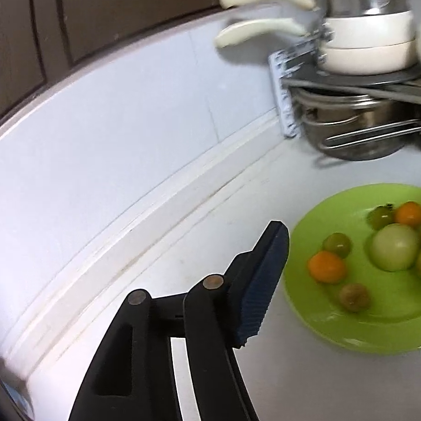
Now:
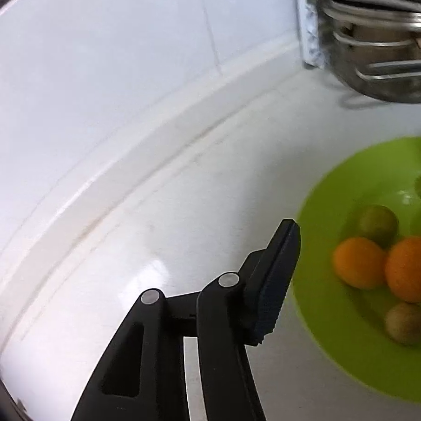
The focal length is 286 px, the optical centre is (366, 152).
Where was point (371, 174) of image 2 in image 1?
[335, 213]
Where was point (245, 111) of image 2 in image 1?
[243, 175]
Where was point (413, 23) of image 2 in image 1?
[358, 103]
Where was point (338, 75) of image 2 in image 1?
[311, 142]
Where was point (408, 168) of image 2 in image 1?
[361, 207]
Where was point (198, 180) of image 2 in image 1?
[214, 227]
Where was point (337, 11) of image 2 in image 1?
[303, 97]
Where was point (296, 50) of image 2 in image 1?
[277, 126]
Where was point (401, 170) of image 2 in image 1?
[356, 209]
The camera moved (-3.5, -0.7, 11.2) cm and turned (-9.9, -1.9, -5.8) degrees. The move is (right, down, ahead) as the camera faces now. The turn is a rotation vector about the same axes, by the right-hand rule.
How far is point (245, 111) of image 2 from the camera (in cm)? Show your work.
Match in image 1: (243, 175)
Lens distortion: too large to triangulate
Depth by eye ≈ 33.0 cm
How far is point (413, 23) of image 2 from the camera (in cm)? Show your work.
Match in image 1: (358, 103)
Lens distortion: too large to triangulate
Depth by eye ≈ 25.5 cm
